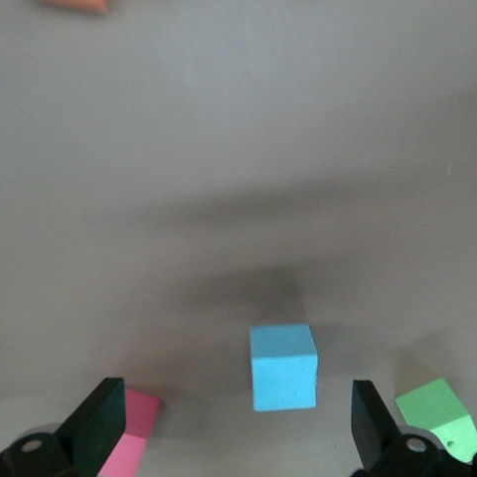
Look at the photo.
Along the tool axis, the blue block seen at (284, 360) sits beyond the tool tip by 0.18 meters.
To be in line with the blue block seen at (284, 360), the fingertips should slide 0.03 meters to the right.
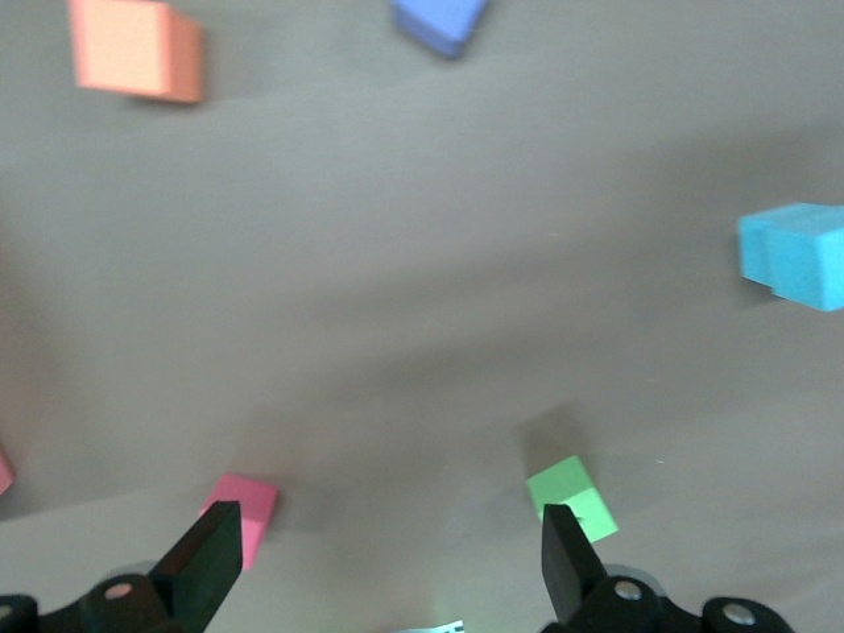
Along the tool axis, the blue block seen at (805, 244) sits beyond the tool tip by 0.24 meters.
To be in line with the blue block seen at (805, 244), the fingertips should slide 0.30 meters to the right.
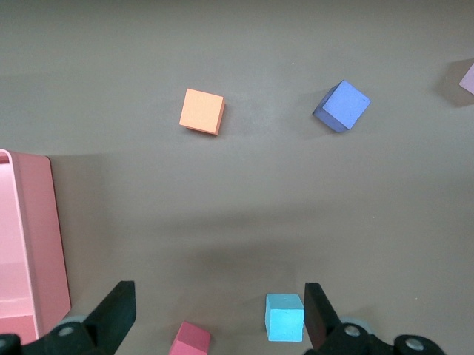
Along the tool axis, the blue block seen at (344, 103) sits beyond the tool tip by 0.31 meters.
To be in line with the blue block seen at (344, 103), the fingertips should slide 0.18 meters to the right.
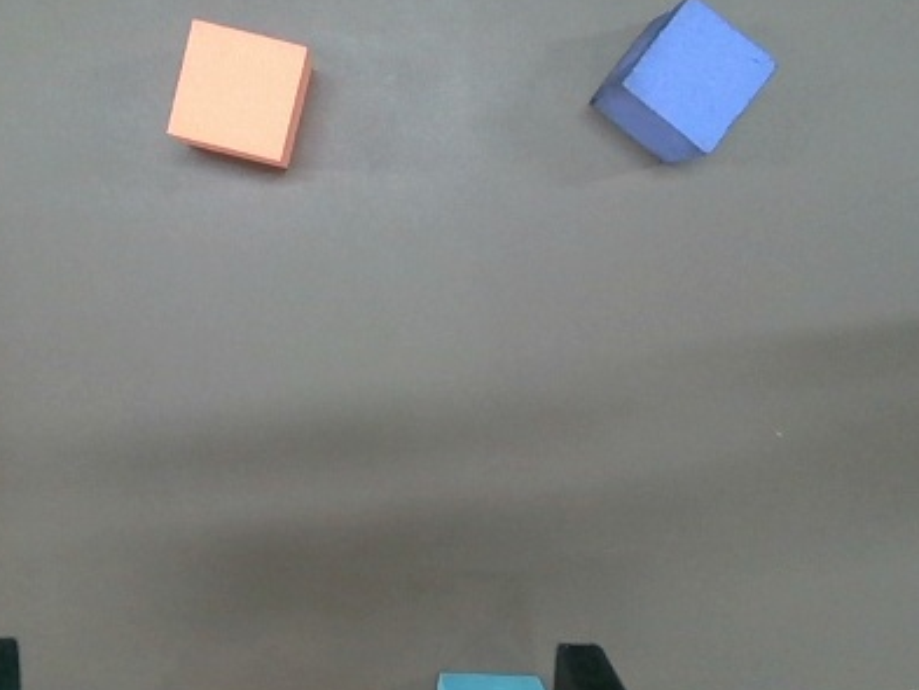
Along the tool axis, the blue block seen at (693, 71) sits beyond the tool tip by 0.31 meters.
To be in line with the blue block seen at (693, 71), the fingertips should slide 0.18 meters to the right.
